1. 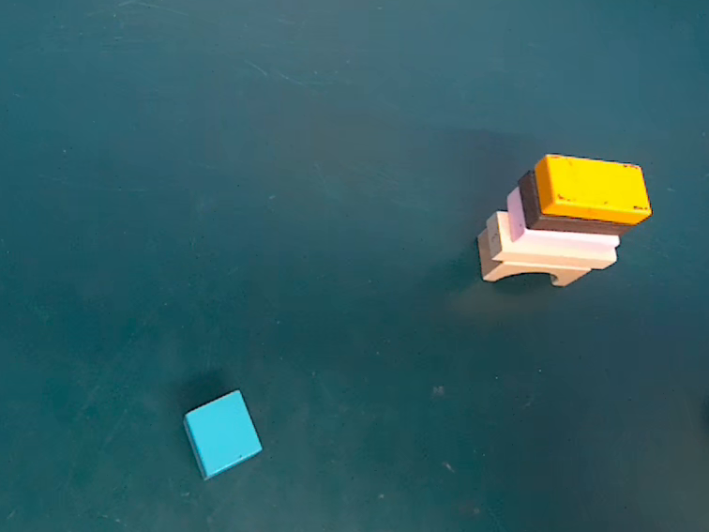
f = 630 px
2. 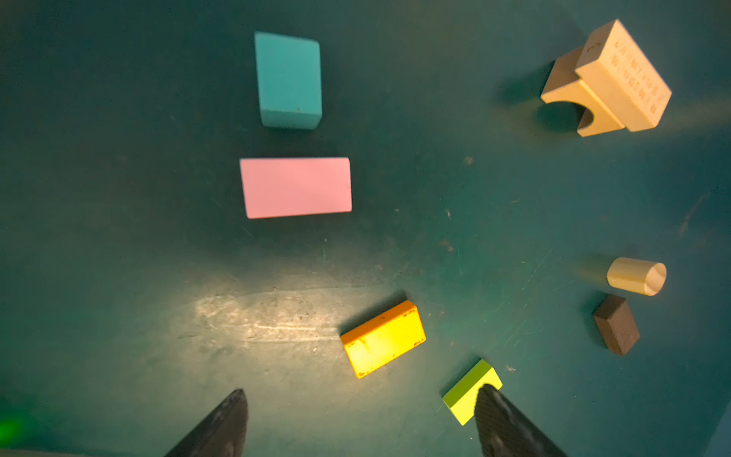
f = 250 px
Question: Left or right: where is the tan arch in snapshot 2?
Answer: right

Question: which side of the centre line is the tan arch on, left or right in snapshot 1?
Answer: right

